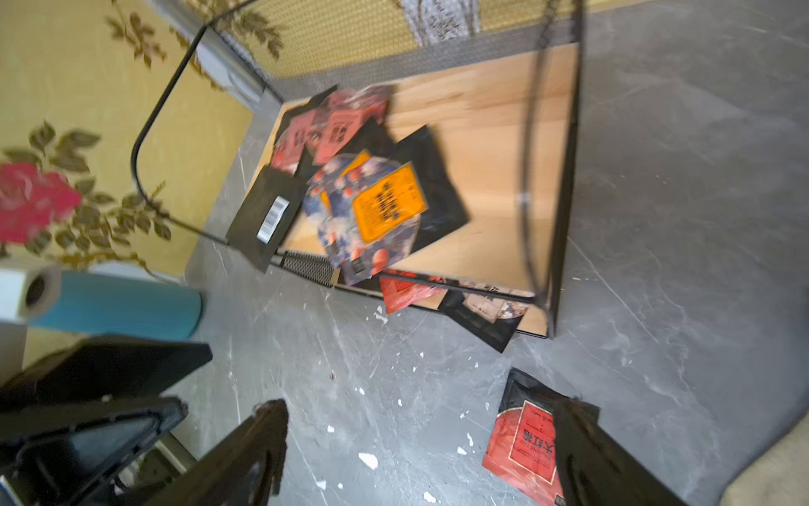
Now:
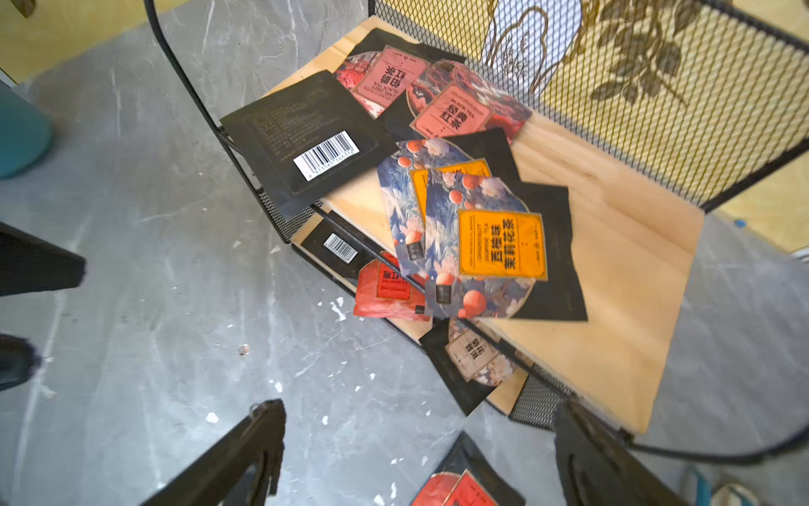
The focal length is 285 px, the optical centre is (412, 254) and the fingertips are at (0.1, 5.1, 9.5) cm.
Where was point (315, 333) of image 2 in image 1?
[371, 341]
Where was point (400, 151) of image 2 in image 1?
[311, 185]
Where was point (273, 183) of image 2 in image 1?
[253, 257]
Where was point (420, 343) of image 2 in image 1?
[441, 310]
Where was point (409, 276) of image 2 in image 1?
[341, 266]
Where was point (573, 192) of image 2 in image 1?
[442, 122]
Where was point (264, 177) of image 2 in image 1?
[250, 256]
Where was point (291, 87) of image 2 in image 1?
[250, 191]
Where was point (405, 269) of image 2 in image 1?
[335, 262]
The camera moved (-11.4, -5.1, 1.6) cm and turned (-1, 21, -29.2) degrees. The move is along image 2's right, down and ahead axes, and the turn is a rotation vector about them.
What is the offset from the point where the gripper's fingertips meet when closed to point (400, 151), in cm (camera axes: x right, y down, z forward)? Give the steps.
Same point in image 1: (311, 185)
Lens distortion: small
With the camera's turn undone = (311, 185) rotated by (1, -21, 29.2) degrees = (237, 87)
Shift in x = 237 − 400 = -163 px
Pixels from centre = 237 − 412 = -175 px
Depth = (focal length × move right − pixels from centre × move ahead) / shift = (285 × (-11.4) − (-175) × 1.6) / (-163) = (-3249 − (-280)) / (-163) = -2969 / (-163) = 18.2 cm
Right of the camera ≈ -0.8 cm
Down from the camera ≈ -6.1 cm
From the fingertips = (right, down, depth) − fingertips = (-0.8, -6.1, 18.2) − (0.1, 5.1, 9.5) = (-0.9, -11.2, 8.7) cm
If I closed now, would that point be between the fingertips? no
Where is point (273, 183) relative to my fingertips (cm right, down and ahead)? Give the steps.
Same point in image 1: (253, 257)
Lens distortion: small
With the camera's turn undone = (253, 257) rotated by (1, -21, 29.2) degrees = (106, 115)
Shift in x = 106 − 273 = -167 px
Pixels from centre = 106 − 412 = -306 px
Depth = (focal length × move right − pixels from centre × move ahead) / shift = (285 × (-11.4) − (-306) × 1.6) / (-167) = (-3249 − (-489.6)) / (-167) = -2759.4 / (-167) = 16.5 cm
Right of the camera ≈ -8.1 cm
Down from the camera ≈ -3.8 cm
From the fingertips = (right, down, depth) − fingertips = (-8.1, -3.8, 16.5) − (0.1, 5.1, 9.5) = (-8.2, -8.9, 7.0) cm
If I closed now, would that point be between the fingertips? no
